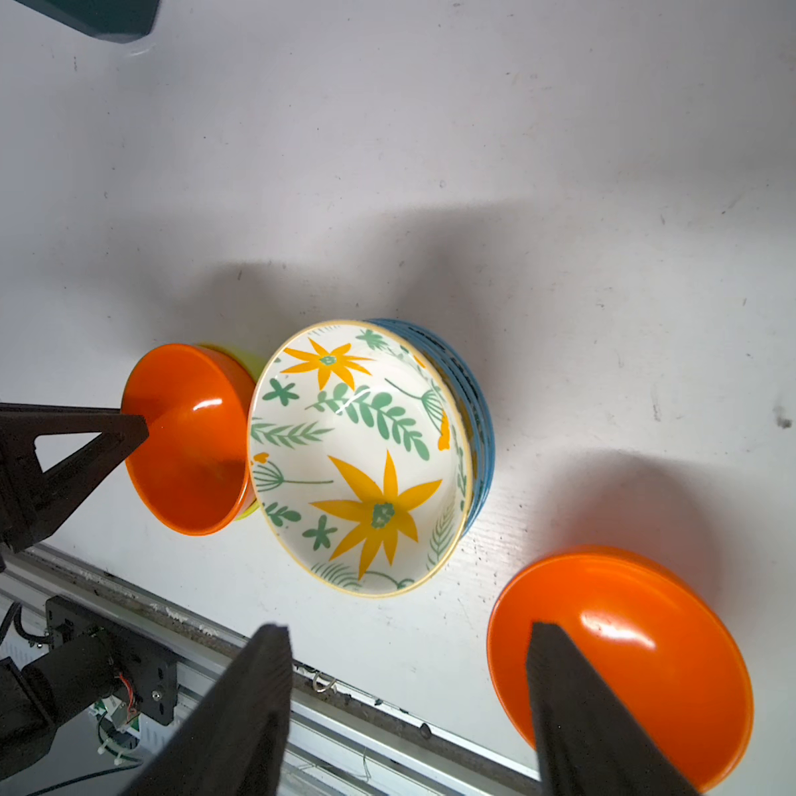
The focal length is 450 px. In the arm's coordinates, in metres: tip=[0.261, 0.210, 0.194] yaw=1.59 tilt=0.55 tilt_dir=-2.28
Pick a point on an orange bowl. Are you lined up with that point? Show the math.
Orange bowl: at (191, 388)
Going straight down, the gripper lands at: (540, 456)
Gap right in the picture ≈ -0.228 m
Gap up in the picture ≈ 0.032 m
Picture right, in the arm's axes = (cos(yaw), sin(yaw)) = (cos(1.59), sin(1.59)) = (-0.019, 1.000)
Picture up, in the arm's axes = (-sin(yaw), cos(yaw)) = (-1.000, -0.019)
Move = gap right × picture right + gap up × picture up = -0.228 × (-0.019, 1.000) + 0.032 × (-1.000, -0.019) = (-0.028, -0.229) m
Goal = tip + move = (0.261, 0.210) + (-0.028, -0.229) = (0.233, -0.019) m
Length of the move = √((-0.028)² + (-0.229)²) = 0.231 m
Lined up (within 0.02 m)? 0.231 ≥ 0.02, so no
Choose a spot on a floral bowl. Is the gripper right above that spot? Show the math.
Floral bowl: at (355, 429)
Going straight down, the gripper lands at: (540, 456)
Gap right in the picture ≈ -0.097 m
Gap up in the picture ≈ 0.016 m
Picture right, in the arm's axes = (cos(yaw), sin(yaw)) = (cos(1.59), sin(1.59)) = (-0.019, 1.000)
Picture up, in the arm's axes = (-sin(yaw), cos(yaw)) = (-1.000, -0.019)
Move = gap right × picture right + gap up × picture up = -0.097 × (-0.019, 1.000) + 0.016 × (-1.000, -0.019) = (-0.014, -0.097) m
Goal = tip + move = (0.261, 0.210) + (-0.014, -0.097) = (0.247, 0.113) m
Length of the move = √((-0.014)² + (-0.097)²) = 0.098 m
Lined up (within 0.02 m)? 0.098 ≥ 0.02, so no
